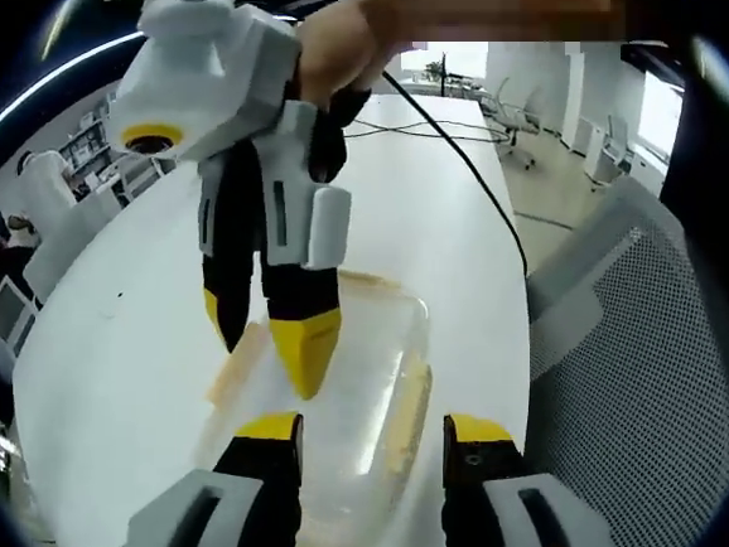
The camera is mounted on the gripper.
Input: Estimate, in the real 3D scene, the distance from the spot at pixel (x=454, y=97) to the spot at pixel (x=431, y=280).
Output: around 300.3 centimetres
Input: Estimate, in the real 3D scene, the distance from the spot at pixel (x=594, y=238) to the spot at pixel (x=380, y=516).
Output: around 29.3 centimetres
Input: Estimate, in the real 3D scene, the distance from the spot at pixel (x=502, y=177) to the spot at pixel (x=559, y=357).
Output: around 39.1 centimetres
